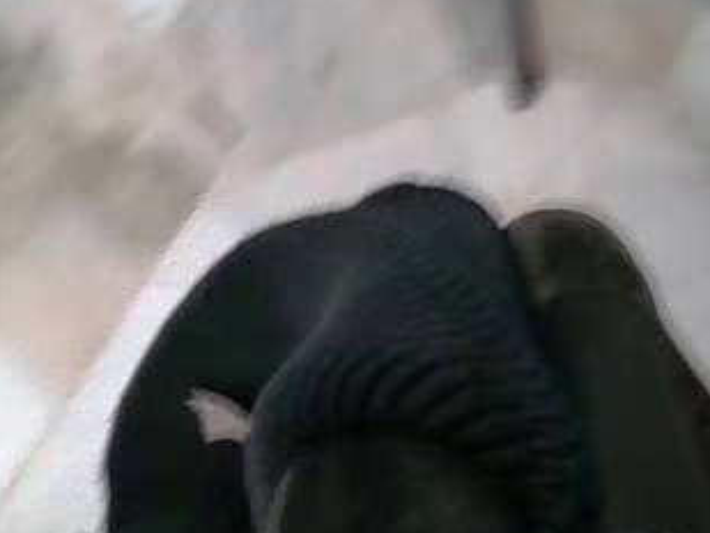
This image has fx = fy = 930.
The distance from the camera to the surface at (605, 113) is 897 millimetres.
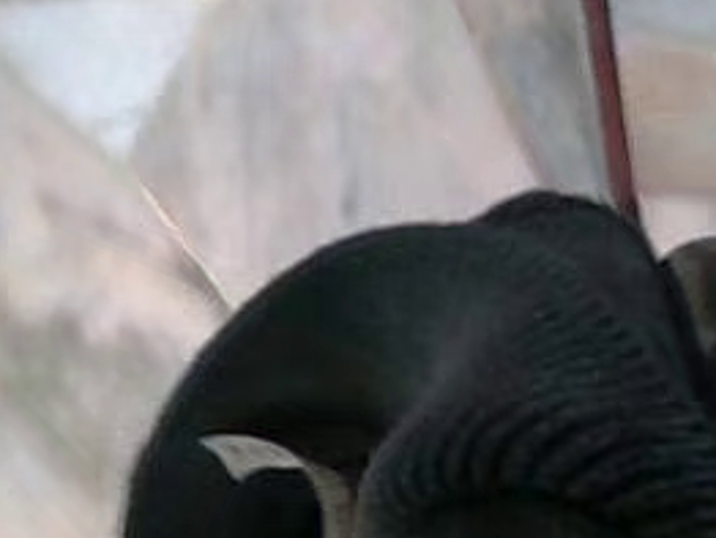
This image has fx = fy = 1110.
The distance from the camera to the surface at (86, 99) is 900 millimetres.
